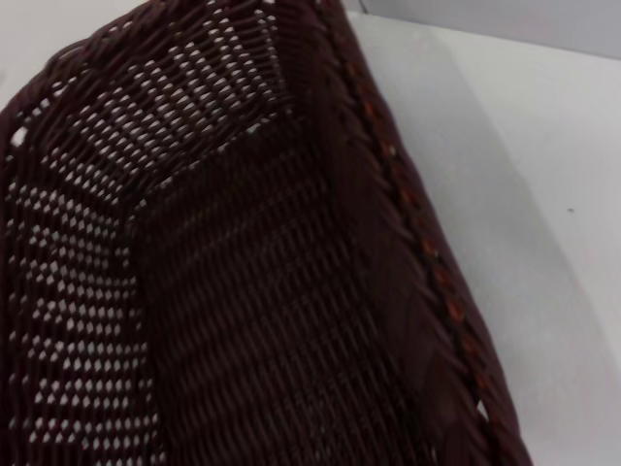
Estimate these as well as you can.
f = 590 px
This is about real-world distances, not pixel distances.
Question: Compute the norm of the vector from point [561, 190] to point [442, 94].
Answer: 0.089 m

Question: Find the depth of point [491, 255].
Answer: 0.296 m

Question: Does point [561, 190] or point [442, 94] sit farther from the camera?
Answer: point [442, 94]

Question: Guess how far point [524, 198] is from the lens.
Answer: 0.300 m

